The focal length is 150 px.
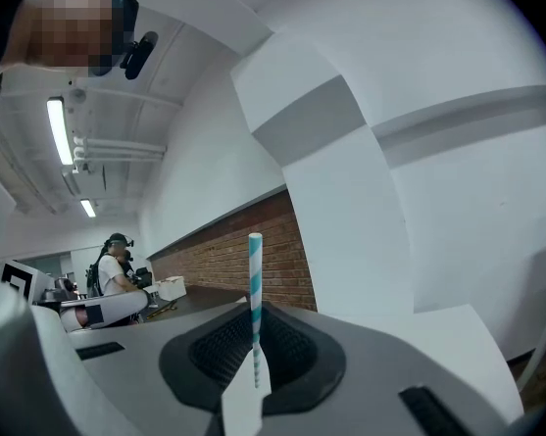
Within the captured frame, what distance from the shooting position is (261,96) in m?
0.516

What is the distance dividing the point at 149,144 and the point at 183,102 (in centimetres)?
71.4

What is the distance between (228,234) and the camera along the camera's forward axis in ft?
3.841

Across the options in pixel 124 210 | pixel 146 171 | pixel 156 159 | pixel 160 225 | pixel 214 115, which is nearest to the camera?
pixel 214 115

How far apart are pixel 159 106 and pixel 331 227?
2.154 metres

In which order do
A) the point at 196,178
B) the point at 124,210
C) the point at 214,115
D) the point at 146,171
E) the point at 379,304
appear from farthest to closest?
the point at 124,210
the point at 146,171
the point at 196,178
the point at 214,115
the point at 379,304

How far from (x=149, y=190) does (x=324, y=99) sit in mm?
3034

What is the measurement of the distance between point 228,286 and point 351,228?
3.790 feet

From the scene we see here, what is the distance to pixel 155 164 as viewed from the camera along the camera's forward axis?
191.9 cm

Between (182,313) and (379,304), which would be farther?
(182,313)

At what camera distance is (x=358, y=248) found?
1.634 ft

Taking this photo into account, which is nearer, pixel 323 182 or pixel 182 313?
pixel 323 182

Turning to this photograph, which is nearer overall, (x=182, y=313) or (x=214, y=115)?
(x=182, y=313)

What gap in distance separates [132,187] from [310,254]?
368.8cm

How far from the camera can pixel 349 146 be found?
49.2cm

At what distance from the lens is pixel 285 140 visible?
0.559 m

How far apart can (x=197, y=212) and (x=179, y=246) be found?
98.1 cm

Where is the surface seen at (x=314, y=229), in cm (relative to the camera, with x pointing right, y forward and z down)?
(16.7, 59.4, 4.7)

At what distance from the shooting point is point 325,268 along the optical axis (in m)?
0.571

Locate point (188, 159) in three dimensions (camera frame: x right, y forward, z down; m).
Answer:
(-0.786, 1.238, -0.574)

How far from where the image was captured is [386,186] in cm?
43.5

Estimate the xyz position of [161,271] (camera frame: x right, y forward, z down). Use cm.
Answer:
(-250.0, 265.7, 118.7)

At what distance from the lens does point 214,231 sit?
4.210ft
